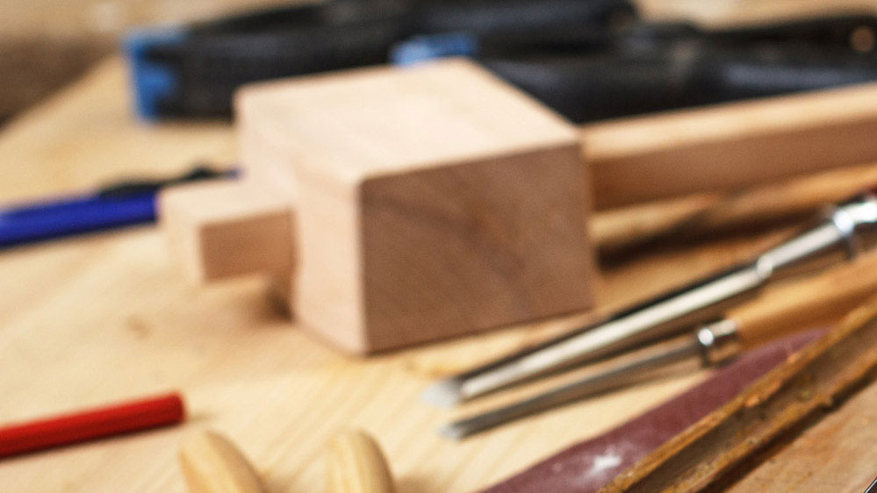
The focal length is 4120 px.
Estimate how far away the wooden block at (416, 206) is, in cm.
110.3
